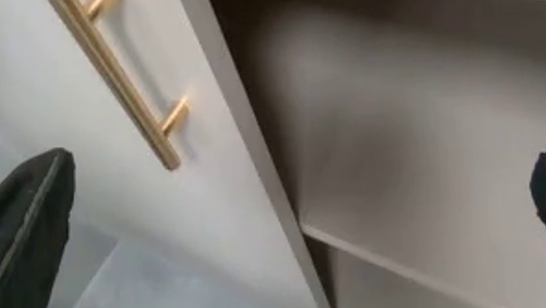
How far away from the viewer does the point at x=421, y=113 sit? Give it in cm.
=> It's 53.0 cm away.
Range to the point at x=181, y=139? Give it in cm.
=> 44.3 cm, roughly.
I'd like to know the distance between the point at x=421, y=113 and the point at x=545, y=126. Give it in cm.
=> 9.9 cm
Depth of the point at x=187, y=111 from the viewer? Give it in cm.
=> It's 39.5 cm away.
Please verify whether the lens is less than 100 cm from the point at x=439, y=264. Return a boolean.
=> true
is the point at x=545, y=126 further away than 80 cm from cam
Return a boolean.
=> false
